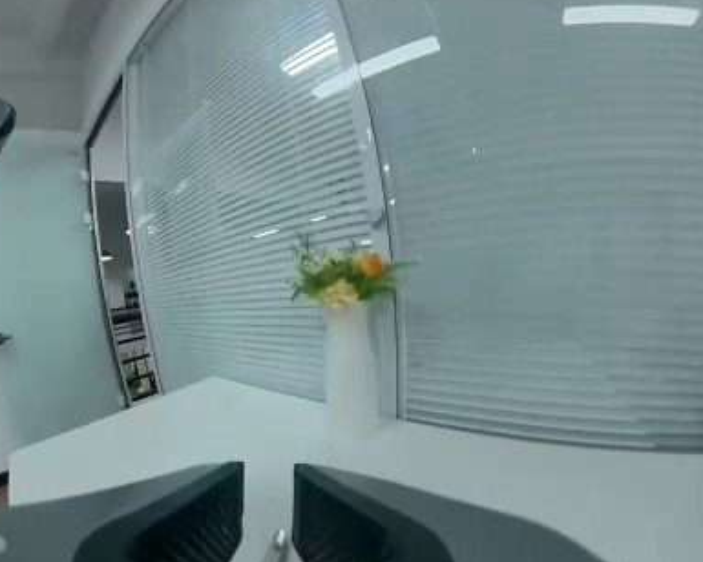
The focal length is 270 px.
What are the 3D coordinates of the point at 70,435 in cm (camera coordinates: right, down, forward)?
(-57.1, 31.3, 31.8)

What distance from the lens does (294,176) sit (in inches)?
23.65

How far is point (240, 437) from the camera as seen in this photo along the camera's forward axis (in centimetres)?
41.8

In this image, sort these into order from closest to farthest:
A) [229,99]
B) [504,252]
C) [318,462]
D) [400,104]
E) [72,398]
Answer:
[318,462] < [504,252] < [400,104] < [229,99] < [72,398]

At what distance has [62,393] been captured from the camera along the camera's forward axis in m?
1.040

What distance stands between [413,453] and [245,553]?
28.3 cm

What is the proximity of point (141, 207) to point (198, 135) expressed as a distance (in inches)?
18.87

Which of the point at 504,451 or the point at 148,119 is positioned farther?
the point at 148,119

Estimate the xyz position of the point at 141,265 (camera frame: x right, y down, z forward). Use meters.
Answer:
(-0.900, -0.102, 0.983)

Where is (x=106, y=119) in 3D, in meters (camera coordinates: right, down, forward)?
(-1.469, -1.162, 1.251)

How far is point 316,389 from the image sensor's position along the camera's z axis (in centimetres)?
59.3

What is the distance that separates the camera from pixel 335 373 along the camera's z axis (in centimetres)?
42.7

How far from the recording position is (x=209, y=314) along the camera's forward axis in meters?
0.774

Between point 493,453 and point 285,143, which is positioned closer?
point 493,453

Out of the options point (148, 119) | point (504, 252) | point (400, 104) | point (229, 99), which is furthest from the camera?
point (148, 119)

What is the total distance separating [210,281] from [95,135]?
1802 millimetres

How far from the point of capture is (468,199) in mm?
446

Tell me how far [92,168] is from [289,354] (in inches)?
85.23

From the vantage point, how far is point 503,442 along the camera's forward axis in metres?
0.400

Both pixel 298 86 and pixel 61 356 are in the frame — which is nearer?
pixel 298 86

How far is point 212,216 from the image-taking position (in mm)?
739

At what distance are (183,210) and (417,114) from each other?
2.460 feet

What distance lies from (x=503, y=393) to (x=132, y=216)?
4.719 ft
